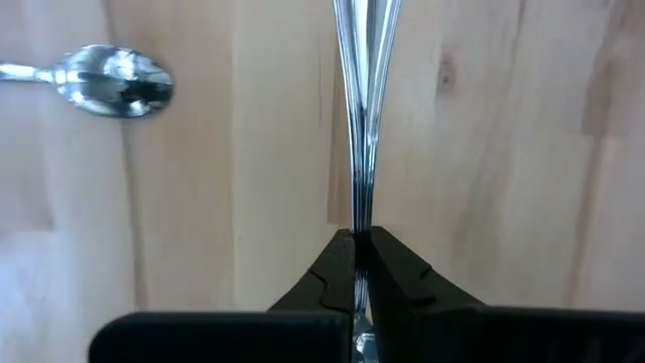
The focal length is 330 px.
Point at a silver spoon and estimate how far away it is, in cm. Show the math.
Pixel: (108, 79)
Edges: (81, 108), (90, 46)
Size in the image = sqrt((90 - 81)**2 + (108 - 46)**2) = 63 px
True size ~ 2.7 cm
Depth = focal length * true size / size in the image = 330 * 2.7 / 63 = 14.1 cm
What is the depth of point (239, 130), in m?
0.146
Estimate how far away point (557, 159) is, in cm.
14.3
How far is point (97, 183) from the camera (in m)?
0.153
